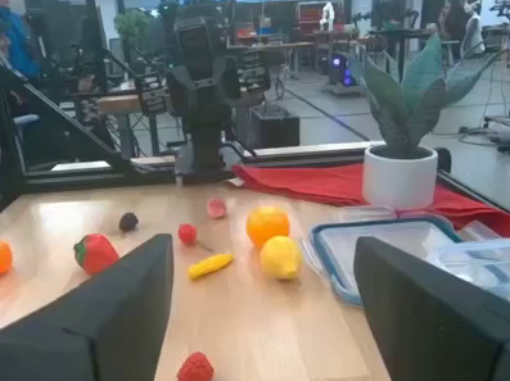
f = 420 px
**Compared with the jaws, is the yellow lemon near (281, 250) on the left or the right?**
Right, no doubt.

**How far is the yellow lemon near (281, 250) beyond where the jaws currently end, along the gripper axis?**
Roughly 29.1 centimetres.

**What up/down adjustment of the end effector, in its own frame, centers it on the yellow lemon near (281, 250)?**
It's 15.0 centimetres down in the gripper's frame.

